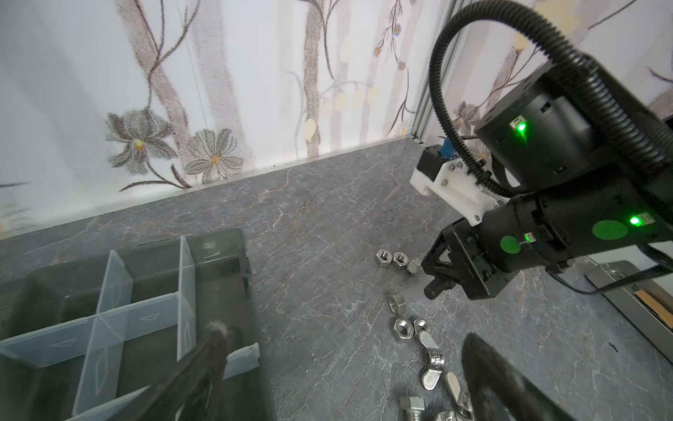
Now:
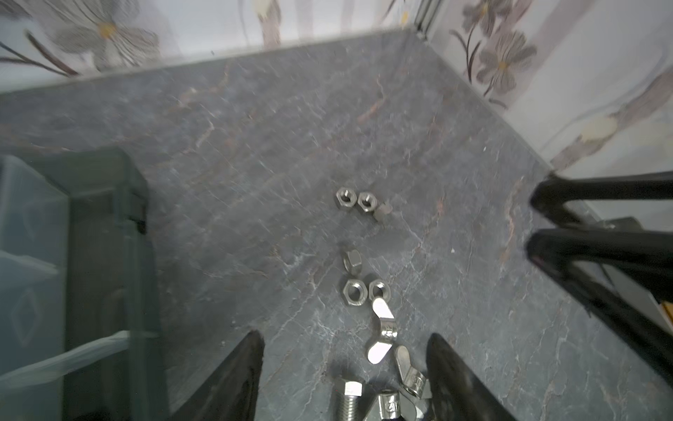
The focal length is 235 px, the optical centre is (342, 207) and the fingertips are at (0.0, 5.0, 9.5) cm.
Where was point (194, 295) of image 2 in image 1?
[281, 334]
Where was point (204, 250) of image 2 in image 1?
[286, 300]
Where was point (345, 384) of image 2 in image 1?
[409, 399]
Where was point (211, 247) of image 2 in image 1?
[290, 297]
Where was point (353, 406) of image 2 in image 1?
[419, 419]
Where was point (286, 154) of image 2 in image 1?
[335, 229]
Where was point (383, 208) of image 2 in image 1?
[413, 263]
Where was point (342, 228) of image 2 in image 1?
[384, 281]
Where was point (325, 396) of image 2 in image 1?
[392, 418]
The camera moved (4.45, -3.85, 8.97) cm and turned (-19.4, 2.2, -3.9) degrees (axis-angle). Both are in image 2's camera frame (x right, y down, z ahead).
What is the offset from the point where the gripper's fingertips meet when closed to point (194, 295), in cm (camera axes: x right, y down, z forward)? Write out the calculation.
In image 1: (281, 334)
Lens distortion: small
With the camera's turn undone = (281, 334) rotated by (19.4, -2.2, 3.9) degrees = (273, 241)
Disparity in x = 273 - 194 = 79 px
Pixels from centre = 273 - 342 = -69 px
Depth = (focal length · move right - pixels from centre · move ahead) / disparity = (235 · 4.45 - (-69) · 8.97) / 79 = (1045.75 - (-618.93)) / 79 = 1664.68 / 79 = 21.1 cm
Right of the camera ≈ -13.3 cm
Down from the camera ≈ 7.4 cm
From the fingertips = (right, down, depth) - fingertips = (-13.3, 7.4, 21.1) - (0.0, 5.0, 9.5) = (-13.3, 2.4, 11.6) cm
Would the fingertips close on that exact spot? no
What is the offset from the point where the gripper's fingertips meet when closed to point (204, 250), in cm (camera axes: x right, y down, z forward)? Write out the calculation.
In image 1: (286, 300)
Lens distortion: small
With the camera's turn undone = (286, 300) rotated by (19.4, -2.2, 3.9) degrees = (277, 213)
Disparity in x = 277 - 204 = 73 px
Pixels from centre = 277 - 342 = -65 px
Depth = (focal length · move right - pixels from centre · move ahead) / disparity = (235 · 4.45 - (-65) · 8.97) / 73 = (1045.75 - (-583.05)) / 73 = 1628.8 / 73 = 22.3 cm
Right of the camera ≈ -13.1 cm
Down from the camera ≈ 3.8 cm
From the fingertips = (right, down, depth) - fingertips = (-13.1, 3.8, 22.3) - (0.0, 5.0, 9.5) = (-13.1, -1.2, 12.8) cm
Would the fingertips close on that exact spot? no
